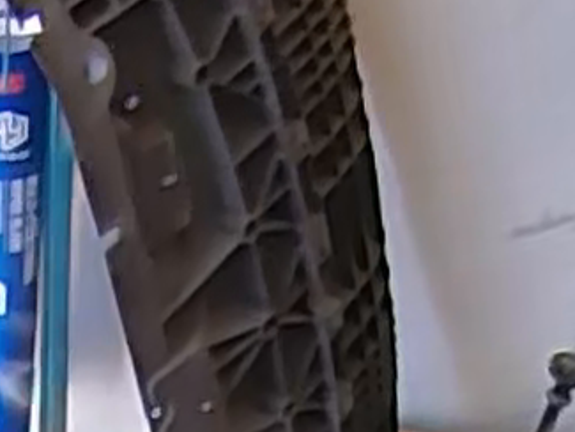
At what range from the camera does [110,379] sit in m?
1.52

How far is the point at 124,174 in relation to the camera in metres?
1.05

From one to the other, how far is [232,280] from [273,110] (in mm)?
151

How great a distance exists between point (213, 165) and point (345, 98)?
7.53 inches

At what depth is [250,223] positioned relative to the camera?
1161mm

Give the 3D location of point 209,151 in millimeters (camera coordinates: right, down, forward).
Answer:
(-62, -51, 1102)

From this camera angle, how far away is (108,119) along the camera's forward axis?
0.99 meters

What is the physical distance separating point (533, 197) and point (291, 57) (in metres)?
0.44

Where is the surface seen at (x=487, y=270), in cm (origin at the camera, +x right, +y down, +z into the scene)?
(20.7, 5.6, 151.2)

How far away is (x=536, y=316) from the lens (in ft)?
5.06

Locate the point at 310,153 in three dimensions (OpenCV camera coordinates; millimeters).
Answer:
(19, -54, 1200)

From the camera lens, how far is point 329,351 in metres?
1.32

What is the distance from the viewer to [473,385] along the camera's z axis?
1585 mm

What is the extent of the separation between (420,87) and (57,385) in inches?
20.12

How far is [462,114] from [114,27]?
588mm

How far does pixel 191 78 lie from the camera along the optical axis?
1.05m

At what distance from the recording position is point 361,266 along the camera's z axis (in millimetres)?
1336
